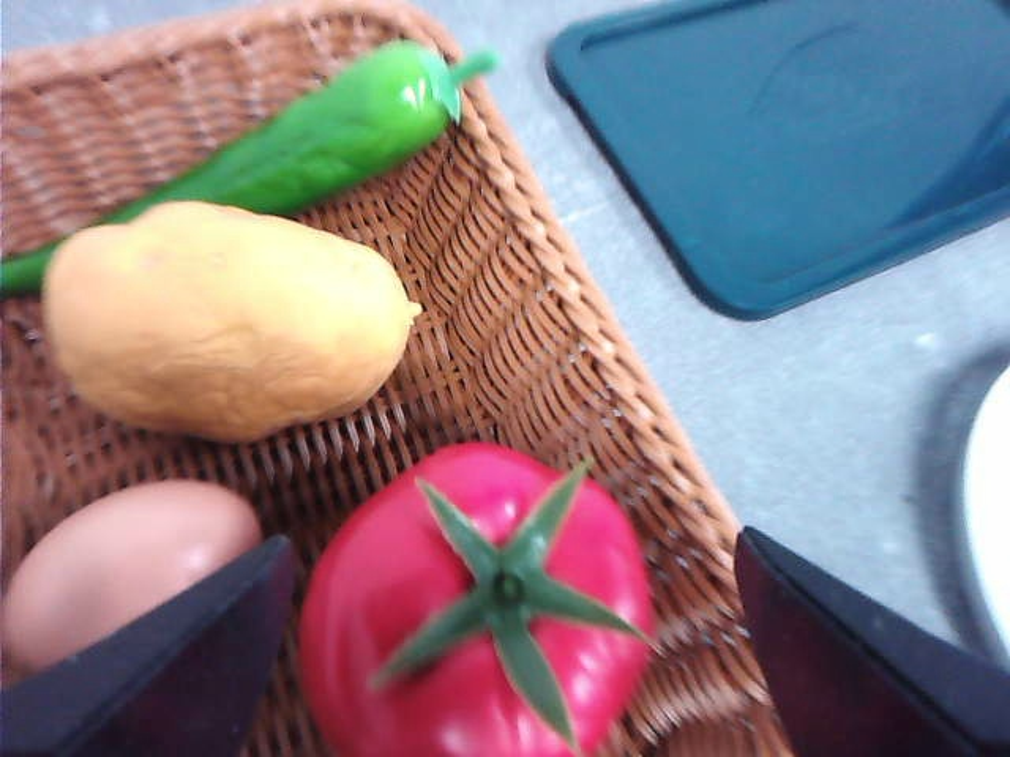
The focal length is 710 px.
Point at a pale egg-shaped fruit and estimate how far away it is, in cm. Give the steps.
Location: (215, 322)
Opposite edges: (208, 437), (245, 211)
Span in the image = √((245 − 208)² + (437 − 211)²) = 229 px
Actual span ≈ 6.2 cm
Distance from the camera = focal length × actual span ÷ span in the image = 710 × 6.2 ÷ 229 = 19.2 cm
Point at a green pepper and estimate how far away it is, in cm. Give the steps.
Location: (352, 130)
Opposite edges: (280, 112), (330, 192)
Span in the image = √((330 − 280)² + (192 − 112)²) = 94 px
Actual span ≈ 2.8 cm
Distance from the camera = focal length × actual span ÷ span in the image = 710 × 2.8 ÷ 94 = 21.1 cm
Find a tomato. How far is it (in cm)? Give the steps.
Location: (390, 574)
Opposite edges: (306, 600), (649, 600)
Span in the image = 649 − 306 = 343 px
Actual span ≈ 7.5 cm
Distance from the camera = focal length × actual span ÷ span in the image = 710 × 7.5 ÷ 343 = 15.5 cm
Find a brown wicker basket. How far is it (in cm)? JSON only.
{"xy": [521, 361], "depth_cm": 22.1}
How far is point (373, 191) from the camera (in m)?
0.28
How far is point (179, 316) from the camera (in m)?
0.18
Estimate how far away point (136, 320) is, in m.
0.18
